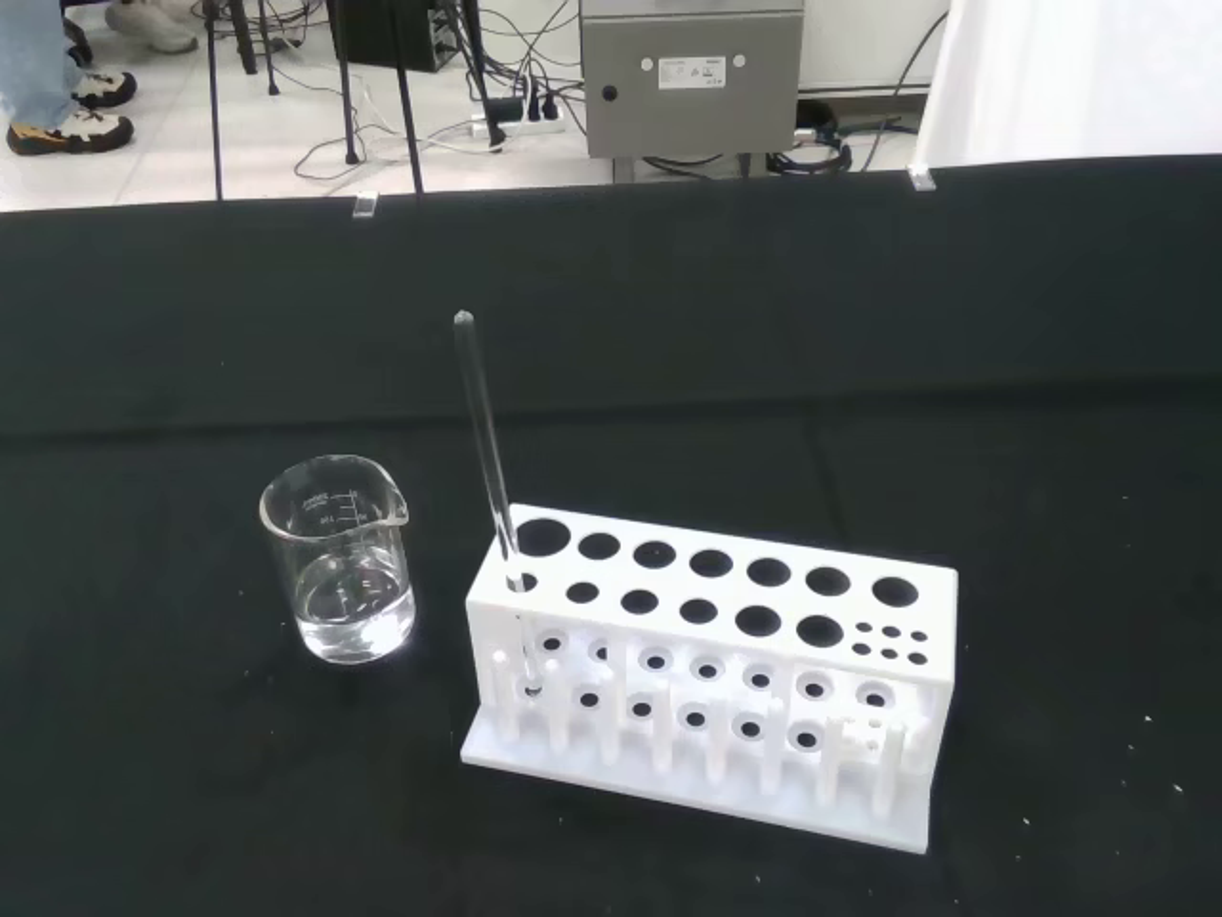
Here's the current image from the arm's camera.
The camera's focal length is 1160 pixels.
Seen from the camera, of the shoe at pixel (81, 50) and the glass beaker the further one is the shoe.
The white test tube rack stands 8.9 centimetres high.
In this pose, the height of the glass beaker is 9.8 centimetres.
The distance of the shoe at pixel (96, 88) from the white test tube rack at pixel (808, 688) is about 295.8 centimetres.
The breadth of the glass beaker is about 6.2 centimetres.
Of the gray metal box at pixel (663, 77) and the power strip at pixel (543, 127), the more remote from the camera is the power strip.
